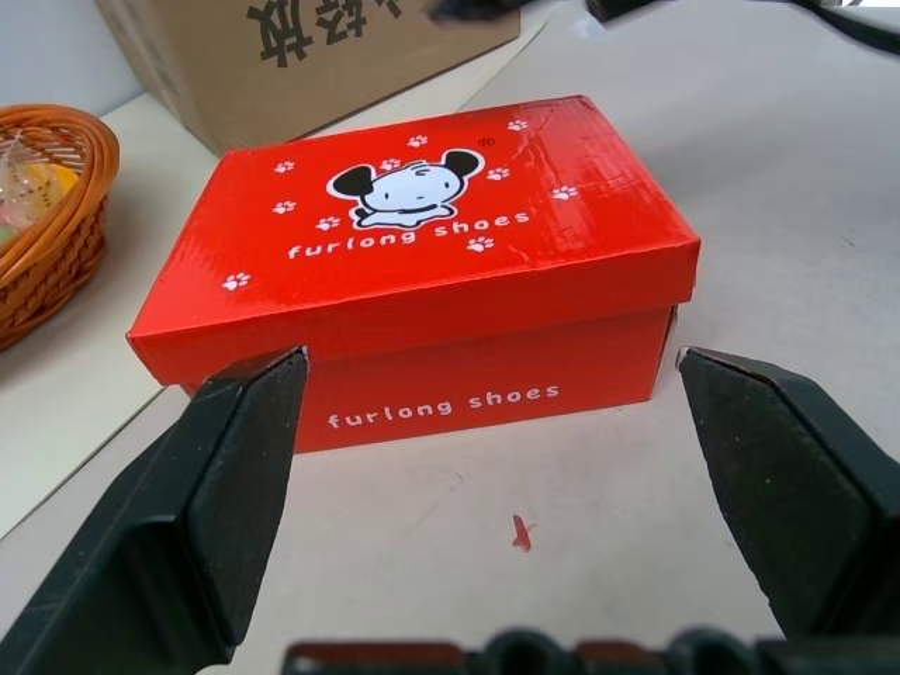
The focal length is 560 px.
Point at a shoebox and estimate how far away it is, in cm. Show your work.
Pixel: (480, 267)
Opposite edges: (136, 321), (694, 235)
Apparent size = √((694 - 136)² + (321 - 235)²) = 565 px
Real size ≈ 20.5 cm
Depth = focal length × real size / apparent size = 560 × 20.5 / 565 = 20.3 cm
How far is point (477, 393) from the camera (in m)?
0.237
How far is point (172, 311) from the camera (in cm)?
20.7
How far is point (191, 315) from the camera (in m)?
0.203
